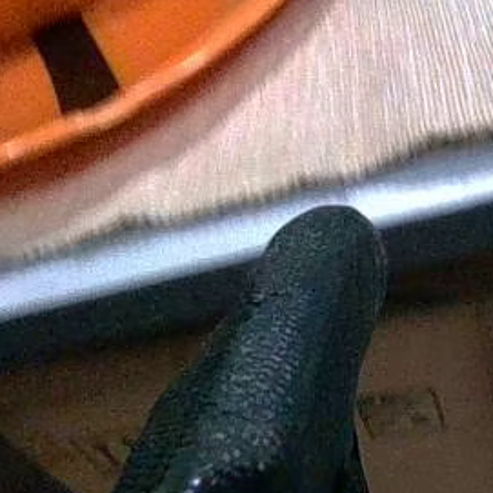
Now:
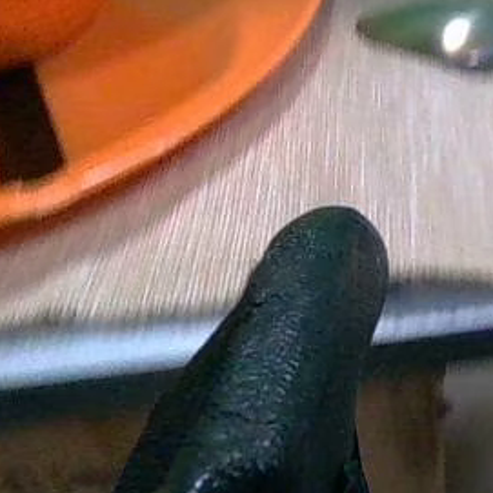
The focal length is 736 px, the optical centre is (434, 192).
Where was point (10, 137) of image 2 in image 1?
[67, 76]
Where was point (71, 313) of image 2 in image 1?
[147, 217]
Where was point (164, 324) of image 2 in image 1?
[236, 216]
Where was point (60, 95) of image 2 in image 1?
[109, 34]
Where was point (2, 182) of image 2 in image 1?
[64, 113]
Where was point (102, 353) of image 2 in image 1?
[180, 249]
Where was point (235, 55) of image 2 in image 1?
out of view
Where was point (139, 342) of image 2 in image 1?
[213, 234]
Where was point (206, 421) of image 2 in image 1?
on the gripper
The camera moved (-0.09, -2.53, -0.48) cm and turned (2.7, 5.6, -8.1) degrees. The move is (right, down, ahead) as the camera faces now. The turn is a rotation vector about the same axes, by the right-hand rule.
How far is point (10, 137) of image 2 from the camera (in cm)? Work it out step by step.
Match in image 1: (67, 76)
Lens distortion: small
Without the rotation = (67, 76) rotated by (-2.7, -5.6, 8.1) degrees = (-5, 48)
Shift in y = 48 - 137 = -89 px
Pixels from centre = 48 - 192 = -144 px
Depth = (focal length × move down - pixels from centre × move ahead) / shift = (736 × (-2.53) - (-144) × (-0.48)) / (-89) = (-1862.08 - 69.12) / (-89) = -1931.2 / (-89) = 21.7 cm
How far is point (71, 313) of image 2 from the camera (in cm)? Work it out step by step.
Match in image 1: (147, 217)
Lens distortion: small
Without the rotation = (147, 217) rotated by (-2.7, -5.6, 8.1) degrees = (57, 206)
Shift in y = 206 - 313 = -107 px
Pixels from centre = 206 - 192 = 14 px
Depth = (focal length × move down - pixels from centre × move ahead) / shift = (736 × (-2.53) - 14 × (-0.48)) / (-107) = (-1862.08 - (-6.72)) / (-107) = -1855.36 / (-107) = 17.3 cm
